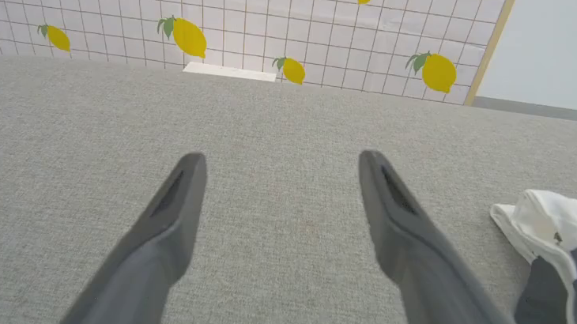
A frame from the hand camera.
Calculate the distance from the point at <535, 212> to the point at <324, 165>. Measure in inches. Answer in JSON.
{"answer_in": 5.4}

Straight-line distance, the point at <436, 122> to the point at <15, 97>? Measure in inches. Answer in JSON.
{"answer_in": 15.3}

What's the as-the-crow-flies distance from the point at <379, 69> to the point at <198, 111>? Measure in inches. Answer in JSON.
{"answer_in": 24.5}

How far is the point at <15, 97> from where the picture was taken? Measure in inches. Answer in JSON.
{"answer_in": 13.2}

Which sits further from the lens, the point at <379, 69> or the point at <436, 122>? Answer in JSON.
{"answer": "point at <379, 69>"}

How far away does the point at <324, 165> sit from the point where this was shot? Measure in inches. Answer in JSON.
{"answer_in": 11.7}

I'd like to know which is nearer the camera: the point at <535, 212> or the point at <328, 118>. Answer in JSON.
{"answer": "point at <535, 212>"}

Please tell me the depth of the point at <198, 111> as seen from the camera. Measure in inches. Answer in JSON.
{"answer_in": 13.4}

